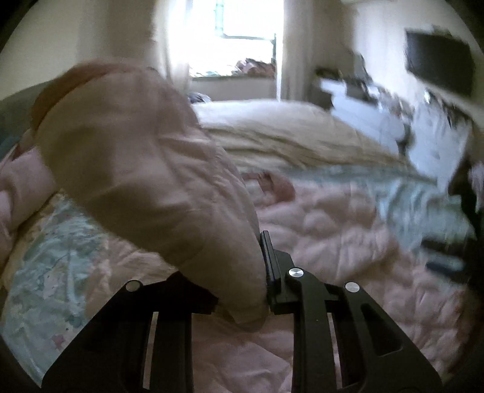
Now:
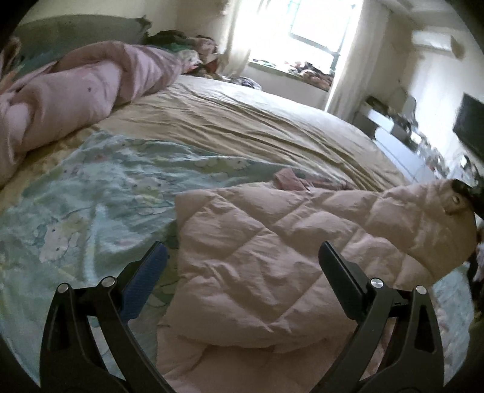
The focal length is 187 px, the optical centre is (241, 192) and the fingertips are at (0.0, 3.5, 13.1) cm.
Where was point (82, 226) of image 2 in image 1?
[64, 268]
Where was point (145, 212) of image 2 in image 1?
[100, 247]
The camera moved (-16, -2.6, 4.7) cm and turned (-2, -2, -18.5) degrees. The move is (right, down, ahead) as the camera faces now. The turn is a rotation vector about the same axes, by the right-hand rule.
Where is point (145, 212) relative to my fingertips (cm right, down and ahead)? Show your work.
Same point in image 1: (100, 247)
Lens distortion: too large to triangulate
Estimated depth: about 27.0 cm
Right of the camera: about -15.3 cm
Down from the camera: about 3.2 cm
Offset = (right, down, depth) - fingertips = (-15.3, 3.2, 27.0) - (0.0, 3.5, 13.1) = (-15.3, -0.3, 13.9) cm
If I closed now, would that point be between the fingertips? no
